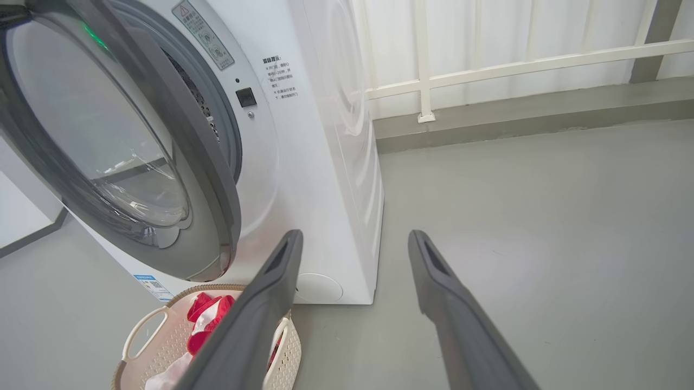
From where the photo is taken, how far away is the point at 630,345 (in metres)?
0.429

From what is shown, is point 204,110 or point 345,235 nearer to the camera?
point 204,110

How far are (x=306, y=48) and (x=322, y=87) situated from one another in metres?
0.053

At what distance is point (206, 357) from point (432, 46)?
1.357 metres

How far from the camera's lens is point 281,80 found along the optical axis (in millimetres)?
320

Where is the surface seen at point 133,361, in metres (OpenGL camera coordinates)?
(-0.396, -0.270, -0.480)

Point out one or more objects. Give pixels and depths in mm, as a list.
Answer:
- door (206,179): 292 mm

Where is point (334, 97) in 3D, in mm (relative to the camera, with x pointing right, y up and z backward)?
(-19, 183, -410)

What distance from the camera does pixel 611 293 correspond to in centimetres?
50.9

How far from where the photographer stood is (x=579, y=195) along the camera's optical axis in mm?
747

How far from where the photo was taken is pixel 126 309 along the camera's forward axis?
0.795 meters

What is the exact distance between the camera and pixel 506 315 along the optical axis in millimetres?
529

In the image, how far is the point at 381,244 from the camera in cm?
77.1

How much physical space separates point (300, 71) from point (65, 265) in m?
1.454

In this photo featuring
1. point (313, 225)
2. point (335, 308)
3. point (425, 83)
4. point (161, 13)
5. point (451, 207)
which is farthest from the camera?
point (425, 83)

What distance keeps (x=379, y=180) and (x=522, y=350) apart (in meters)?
0.562

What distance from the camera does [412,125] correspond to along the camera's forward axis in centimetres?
123.0

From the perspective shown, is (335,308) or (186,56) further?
(335,308)
